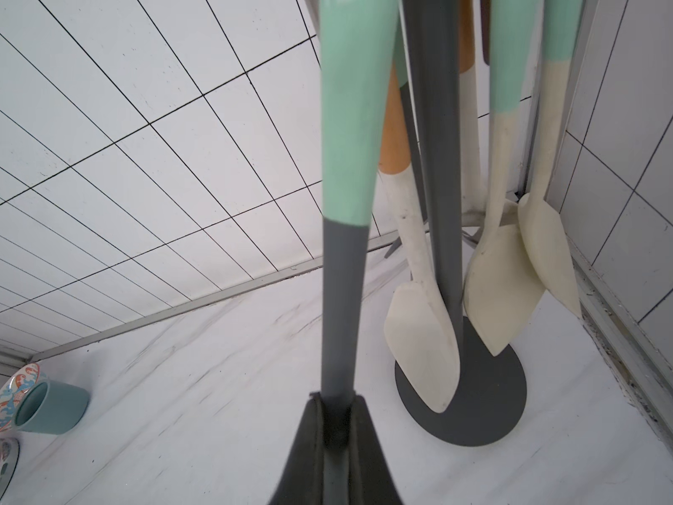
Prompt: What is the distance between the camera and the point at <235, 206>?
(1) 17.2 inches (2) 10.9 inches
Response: (1) 17.2 inches

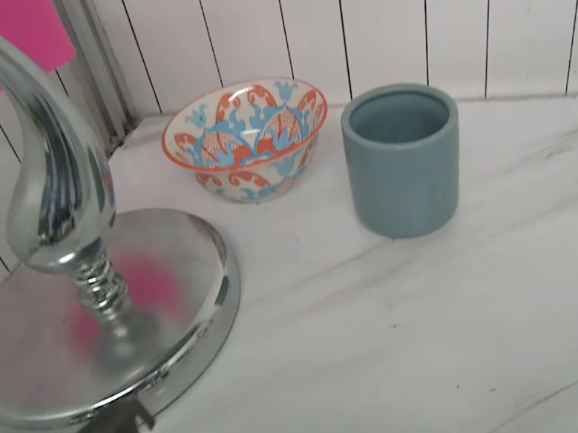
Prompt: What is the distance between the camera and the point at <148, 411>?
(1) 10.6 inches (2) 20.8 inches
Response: (1) 10.6 inches

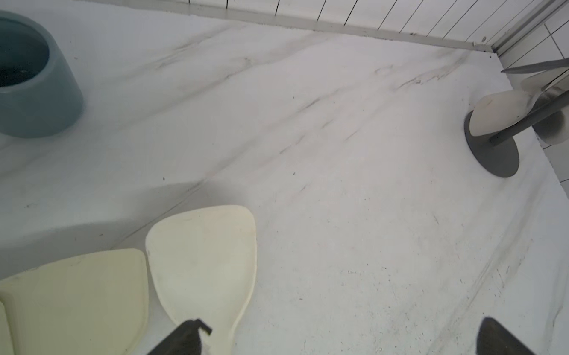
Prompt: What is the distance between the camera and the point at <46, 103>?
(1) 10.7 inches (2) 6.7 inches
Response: (1) 10.7 inches

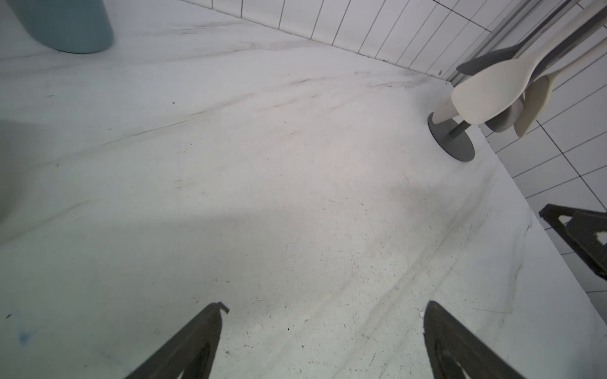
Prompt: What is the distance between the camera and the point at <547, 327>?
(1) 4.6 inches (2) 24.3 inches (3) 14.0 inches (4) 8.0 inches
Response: (3) 14.0 inches

